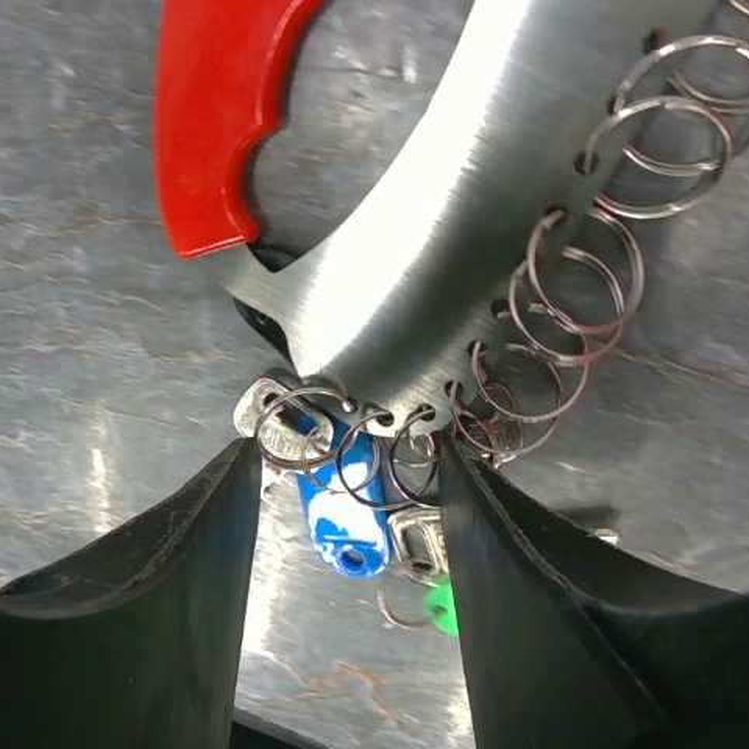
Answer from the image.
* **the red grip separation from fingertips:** 87mm.
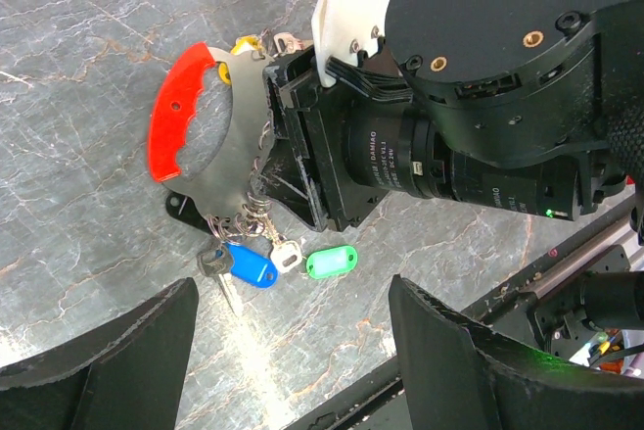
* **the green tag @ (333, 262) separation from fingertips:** 199mm.
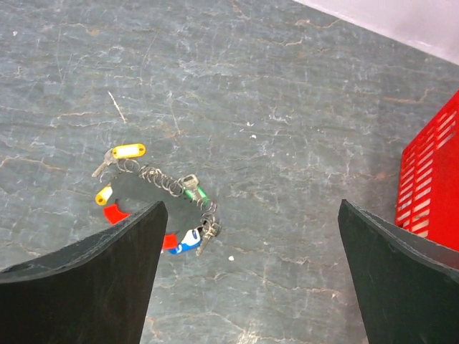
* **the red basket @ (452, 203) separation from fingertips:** 304mm.
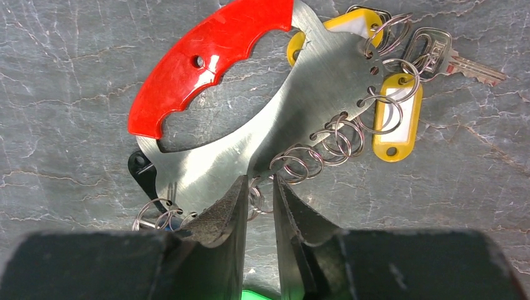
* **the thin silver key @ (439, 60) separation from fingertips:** 112mm.
